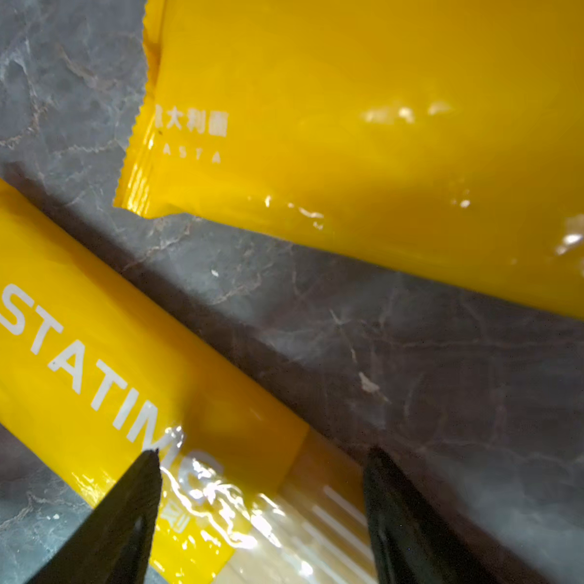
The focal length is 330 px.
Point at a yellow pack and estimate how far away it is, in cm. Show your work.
Pixel: (91, 374)
Endpoints: (82, 496), (205, 344)
Apparent size = sqrt((205 - 82)**2 + (496 - 344)**2) = 196 px
Actual size ~ 6.9 cm
Depth = focal length * actual size / apparent size = 330 * 6.9 / 196 = 11.6 cm
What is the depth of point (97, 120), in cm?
12.4
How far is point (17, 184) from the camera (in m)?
0.141
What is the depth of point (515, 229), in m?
0.062
